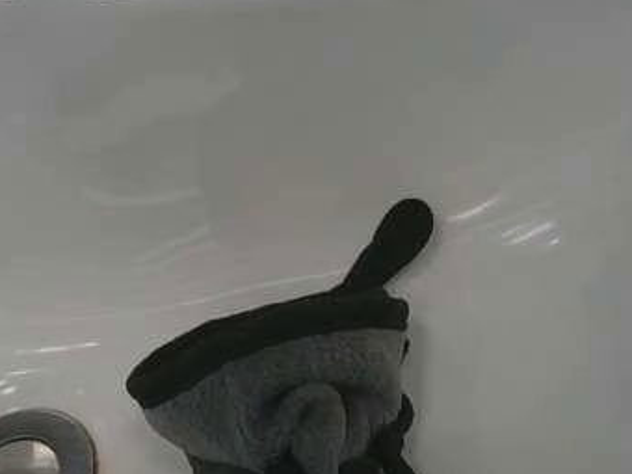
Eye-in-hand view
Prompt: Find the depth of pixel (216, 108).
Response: approximately 23.7 cm

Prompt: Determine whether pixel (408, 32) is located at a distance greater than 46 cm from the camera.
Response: no

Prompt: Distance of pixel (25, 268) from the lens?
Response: approximately 27.0 cm

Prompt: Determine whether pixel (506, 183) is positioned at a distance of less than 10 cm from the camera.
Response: no

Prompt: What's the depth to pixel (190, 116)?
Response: approximately 24.0 cm

